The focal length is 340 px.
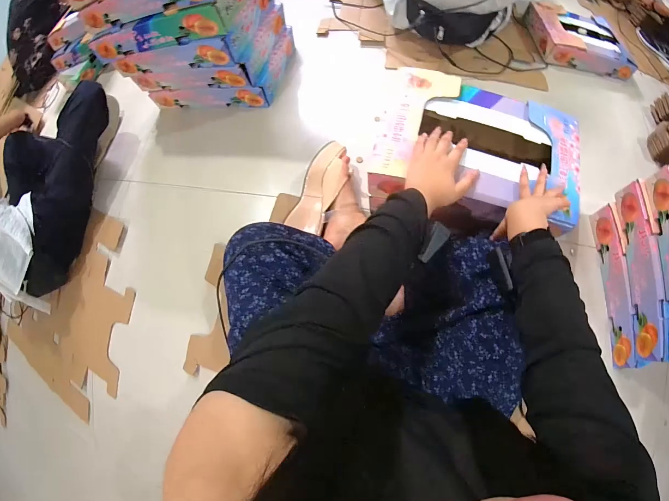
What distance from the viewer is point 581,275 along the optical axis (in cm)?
64.9

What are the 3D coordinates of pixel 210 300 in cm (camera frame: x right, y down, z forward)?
(-28.3, 10.9, 70.9)

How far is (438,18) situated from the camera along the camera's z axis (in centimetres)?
67.2

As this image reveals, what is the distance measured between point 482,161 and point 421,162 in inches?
4.73

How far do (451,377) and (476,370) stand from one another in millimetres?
40

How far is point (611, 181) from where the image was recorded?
0.693 metres

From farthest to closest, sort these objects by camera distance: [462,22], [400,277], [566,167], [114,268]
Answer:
[114,268] → [462,22] → [566,167] → [400,277]

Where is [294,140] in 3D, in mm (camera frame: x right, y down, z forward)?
(-110, -276, 819)

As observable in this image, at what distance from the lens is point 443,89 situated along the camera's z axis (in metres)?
0.550

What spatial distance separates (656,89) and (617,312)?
0.997 meters

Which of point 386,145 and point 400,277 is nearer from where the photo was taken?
point 400,277

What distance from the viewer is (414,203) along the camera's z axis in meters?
0.454

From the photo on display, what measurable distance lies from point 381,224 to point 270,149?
19.31 inches

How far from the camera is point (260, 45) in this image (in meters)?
0.688

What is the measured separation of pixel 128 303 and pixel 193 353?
238mm

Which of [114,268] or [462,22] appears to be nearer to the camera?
[462,22]

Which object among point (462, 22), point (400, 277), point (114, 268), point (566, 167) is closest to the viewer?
point (400, 277)

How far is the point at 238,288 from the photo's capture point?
0.531 m

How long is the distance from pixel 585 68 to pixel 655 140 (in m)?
0.335

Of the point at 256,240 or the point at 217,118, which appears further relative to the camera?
the point at 217,118

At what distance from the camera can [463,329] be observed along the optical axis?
0.490 metres

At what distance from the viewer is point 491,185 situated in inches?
20.38

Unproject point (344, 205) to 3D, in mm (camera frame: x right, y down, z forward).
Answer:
(20, -90, 674)
